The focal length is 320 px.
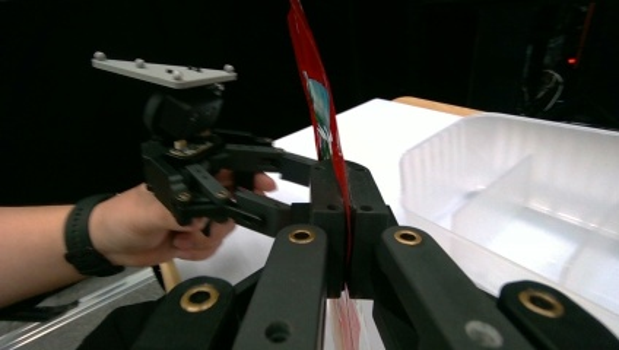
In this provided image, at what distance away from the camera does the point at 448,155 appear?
1.084 ft

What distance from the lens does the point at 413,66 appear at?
1.527m

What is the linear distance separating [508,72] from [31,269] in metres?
1.758

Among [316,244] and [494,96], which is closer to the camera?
[316,244]

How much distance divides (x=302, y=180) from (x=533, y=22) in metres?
1.645

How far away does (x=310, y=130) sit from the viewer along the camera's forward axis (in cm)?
62.2

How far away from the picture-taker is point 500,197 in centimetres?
28.9

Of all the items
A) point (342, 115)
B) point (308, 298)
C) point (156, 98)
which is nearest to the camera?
point (308, 298)

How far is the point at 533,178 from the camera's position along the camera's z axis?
316 millimetres

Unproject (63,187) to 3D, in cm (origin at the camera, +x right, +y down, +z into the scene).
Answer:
(-82.9, 4.3, 106.3)

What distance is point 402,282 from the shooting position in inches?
2.36

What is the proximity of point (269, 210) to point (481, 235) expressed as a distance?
0.686 feet

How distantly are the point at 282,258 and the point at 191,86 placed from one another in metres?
0.187

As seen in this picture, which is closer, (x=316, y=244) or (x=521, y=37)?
(x=316, y=244)

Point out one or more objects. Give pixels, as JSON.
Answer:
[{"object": "pouch", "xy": [318, 110]}]

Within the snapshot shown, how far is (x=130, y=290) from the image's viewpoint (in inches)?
57.12

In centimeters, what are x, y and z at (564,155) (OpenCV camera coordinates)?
(23.2, -1.8, 28.7)

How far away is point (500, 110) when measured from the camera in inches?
61.12
